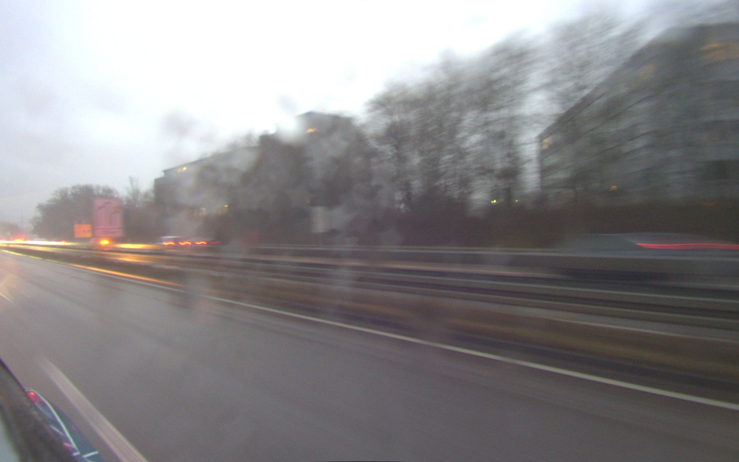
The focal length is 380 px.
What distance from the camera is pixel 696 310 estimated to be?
420 cm

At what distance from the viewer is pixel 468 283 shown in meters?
6.04

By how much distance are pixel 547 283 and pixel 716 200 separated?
797 inches

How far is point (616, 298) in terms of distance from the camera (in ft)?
15.5

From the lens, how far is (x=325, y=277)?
8113 millimetres

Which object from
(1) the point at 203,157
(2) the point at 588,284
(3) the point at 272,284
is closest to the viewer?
(2) the point at 588,284

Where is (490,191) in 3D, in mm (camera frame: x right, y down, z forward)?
(9671, -2821, 29370)

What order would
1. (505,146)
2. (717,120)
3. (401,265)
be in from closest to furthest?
1. (401,265)
2. (717,120)
3. (505,146)

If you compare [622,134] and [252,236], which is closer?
[622,134]

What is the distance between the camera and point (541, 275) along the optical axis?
568cm

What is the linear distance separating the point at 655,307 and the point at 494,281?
85.7 inches

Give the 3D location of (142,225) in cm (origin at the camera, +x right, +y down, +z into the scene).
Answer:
(-1194, -24, 2070)

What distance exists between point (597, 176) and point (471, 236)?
921cm

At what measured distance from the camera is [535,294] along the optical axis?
5.38 metres

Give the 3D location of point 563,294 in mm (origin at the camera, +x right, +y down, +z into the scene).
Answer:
(2634, 828, 5067)

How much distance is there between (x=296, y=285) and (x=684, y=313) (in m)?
8.56

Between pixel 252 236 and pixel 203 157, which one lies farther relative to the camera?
pixel 203 157

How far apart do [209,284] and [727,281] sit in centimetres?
1081

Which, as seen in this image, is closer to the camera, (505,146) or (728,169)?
(728,169)

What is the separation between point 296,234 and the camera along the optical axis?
36.7 meters

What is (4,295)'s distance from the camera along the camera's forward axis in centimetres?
1052

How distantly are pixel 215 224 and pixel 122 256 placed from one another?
30.6 meters

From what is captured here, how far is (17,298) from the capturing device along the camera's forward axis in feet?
31.4
